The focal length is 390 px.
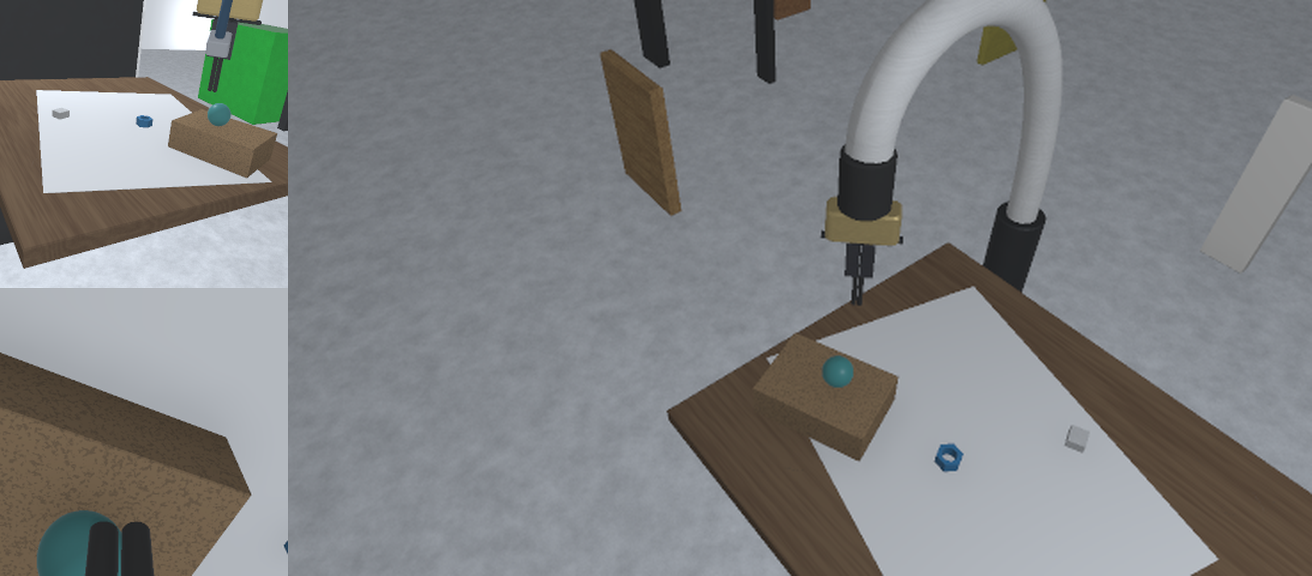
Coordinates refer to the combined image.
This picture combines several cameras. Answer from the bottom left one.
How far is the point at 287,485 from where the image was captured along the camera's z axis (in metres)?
0.280

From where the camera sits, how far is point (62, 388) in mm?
214

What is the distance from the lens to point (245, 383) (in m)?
0.237

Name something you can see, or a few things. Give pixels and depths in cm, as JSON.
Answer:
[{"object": "box", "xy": [47, 463], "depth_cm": 19.1}, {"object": "ball", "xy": [68, 555], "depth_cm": 17.3}]

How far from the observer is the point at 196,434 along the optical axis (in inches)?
9.41

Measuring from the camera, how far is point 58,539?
0.583ft

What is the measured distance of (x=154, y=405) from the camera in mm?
241
